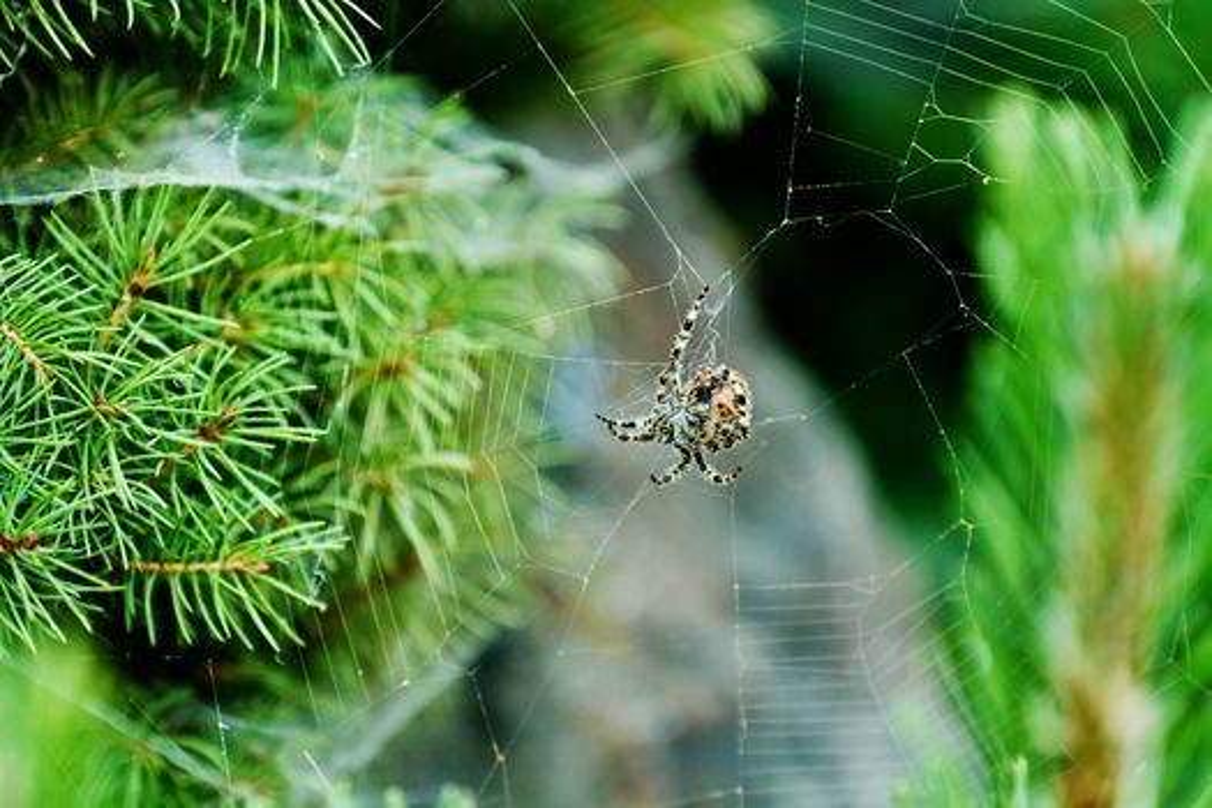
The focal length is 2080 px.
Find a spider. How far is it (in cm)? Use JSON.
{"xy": [691, 412], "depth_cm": 24.6}
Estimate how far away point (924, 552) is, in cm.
28.3
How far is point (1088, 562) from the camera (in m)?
0.12
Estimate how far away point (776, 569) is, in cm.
26.7
